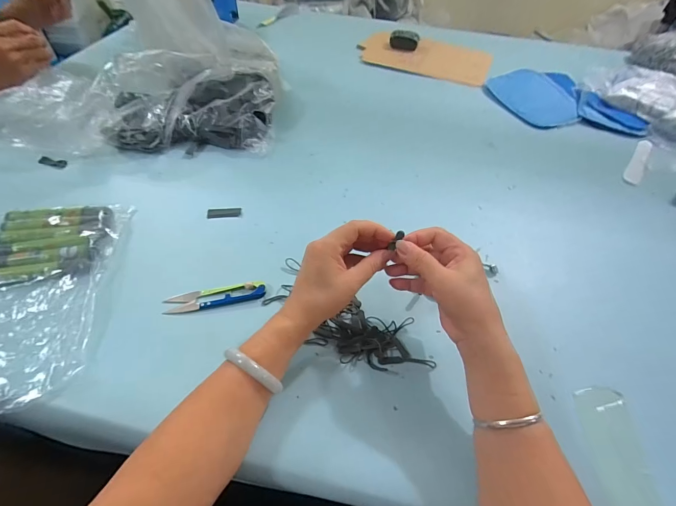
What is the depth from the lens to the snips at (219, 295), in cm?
41.4
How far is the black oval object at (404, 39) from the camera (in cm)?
87.5
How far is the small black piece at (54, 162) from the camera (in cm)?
55.7
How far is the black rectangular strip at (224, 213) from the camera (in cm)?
50.9
